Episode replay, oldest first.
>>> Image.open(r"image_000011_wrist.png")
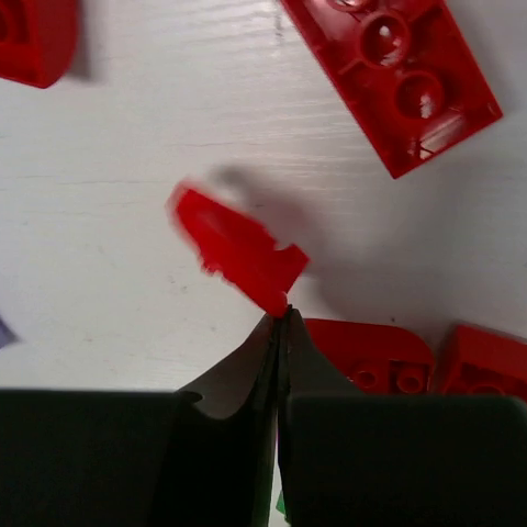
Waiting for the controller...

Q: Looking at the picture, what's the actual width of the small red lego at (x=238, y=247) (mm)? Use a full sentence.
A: The span of the small red lego at (x=238, y=247) from edge to edge is 21 millimetres.
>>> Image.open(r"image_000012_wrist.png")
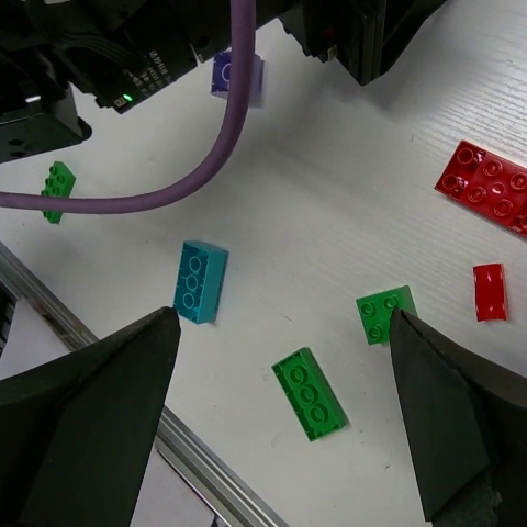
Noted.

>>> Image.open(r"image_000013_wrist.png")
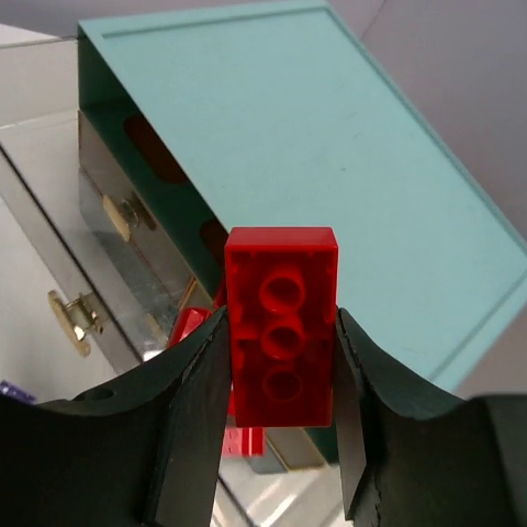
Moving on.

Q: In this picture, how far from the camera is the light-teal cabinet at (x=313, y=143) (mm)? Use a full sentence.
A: The distance from the camera to the light-teal cabinet at (x=313, y=143) is 311 millimetres.
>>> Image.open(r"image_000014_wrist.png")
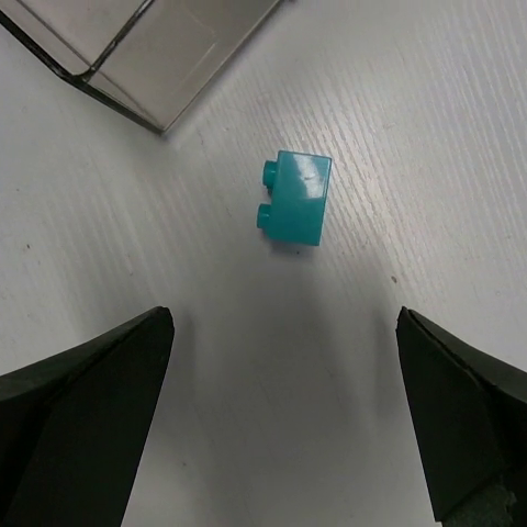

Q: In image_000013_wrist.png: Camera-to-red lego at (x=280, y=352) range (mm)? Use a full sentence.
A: Measured from the camera, the red lego at (x=280, y=352) is 130 millimetres away.
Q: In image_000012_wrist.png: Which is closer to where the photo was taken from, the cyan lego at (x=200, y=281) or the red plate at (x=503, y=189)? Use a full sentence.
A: Of the two, the cyan lego at (x=200, y=281) and the red plate at (x=503, y=189), the one nearest the camera is the red plate.
